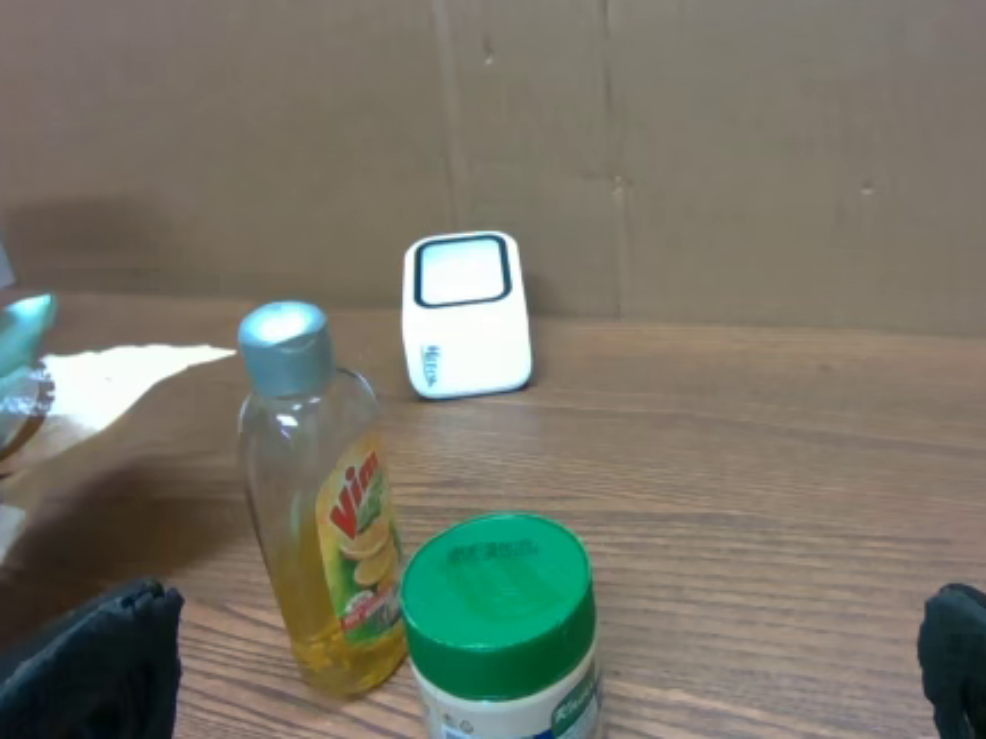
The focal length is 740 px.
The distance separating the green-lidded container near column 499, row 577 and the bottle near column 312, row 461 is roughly 8.2cm.
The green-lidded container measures 6.0cm across.
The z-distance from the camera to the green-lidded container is 25.1cm.
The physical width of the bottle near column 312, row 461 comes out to 5.1cm.
